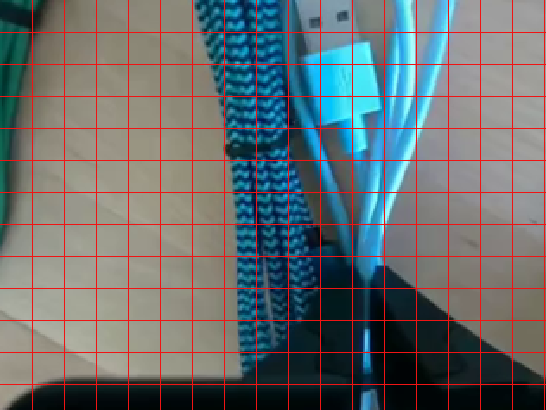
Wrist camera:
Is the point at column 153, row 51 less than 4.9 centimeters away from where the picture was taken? no
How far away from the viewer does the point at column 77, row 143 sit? Roughly 12.4 centimeters.
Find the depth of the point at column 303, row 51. It's roughly 10.6 centimeters from the lens.
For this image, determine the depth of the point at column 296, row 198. Roughly 10.8 centimeters from the viewpoint.
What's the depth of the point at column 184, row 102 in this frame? I'd say 11.4 centimeters.
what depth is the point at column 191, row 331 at Depth: 12.6 centimeters.
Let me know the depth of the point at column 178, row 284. Maybe 12.4 centimeters.
